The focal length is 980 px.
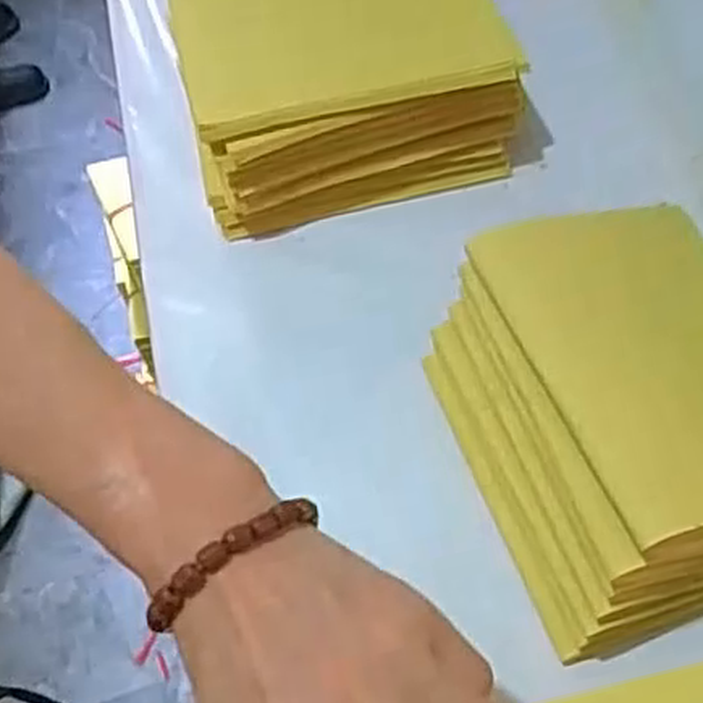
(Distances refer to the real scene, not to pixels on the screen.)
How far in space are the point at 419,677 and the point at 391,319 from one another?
0.298 metres

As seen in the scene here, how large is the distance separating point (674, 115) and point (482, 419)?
0.393 m

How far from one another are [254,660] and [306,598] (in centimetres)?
2.5

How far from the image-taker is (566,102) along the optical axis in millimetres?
700

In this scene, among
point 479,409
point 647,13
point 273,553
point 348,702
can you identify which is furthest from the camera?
point 647,13

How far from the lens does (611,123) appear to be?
0.720 m

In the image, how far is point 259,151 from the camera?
49.7cm

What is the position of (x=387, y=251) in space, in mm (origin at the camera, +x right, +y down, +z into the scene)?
(20, -54, 538)

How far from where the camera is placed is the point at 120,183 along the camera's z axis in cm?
105.5

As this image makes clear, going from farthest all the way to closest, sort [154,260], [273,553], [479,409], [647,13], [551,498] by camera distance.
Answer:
1. [647,13]
2. [154,260]
3. [479,409]
4. [551,498]
5. [273,553]

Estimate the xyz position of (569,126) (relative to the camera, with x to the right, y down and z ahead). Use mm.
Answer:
(158, -161, 710)

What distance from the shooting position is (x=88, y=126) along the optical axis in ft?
6.252

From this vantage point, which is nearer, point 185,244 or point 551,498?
point 551,498

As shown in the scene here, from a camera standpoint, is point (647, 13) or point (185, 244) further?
point (647, 13)

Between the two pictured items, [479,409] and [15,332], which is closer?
[15,332]

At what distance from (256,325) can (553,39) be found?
11.70 inches

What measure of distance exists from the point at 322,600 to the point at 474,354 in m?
0.182

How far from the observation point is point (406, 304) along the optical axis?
0.543 m

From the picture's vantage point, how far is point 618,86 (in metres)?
0.708

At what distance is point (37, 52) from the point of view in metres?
2.084

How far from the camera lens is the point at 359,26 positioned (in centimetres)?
55.2

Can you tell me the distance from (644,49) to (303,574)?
541 mm

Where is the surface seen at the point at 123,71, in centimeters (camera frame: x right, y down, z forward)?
(-14.1, -17.3, 62.8)
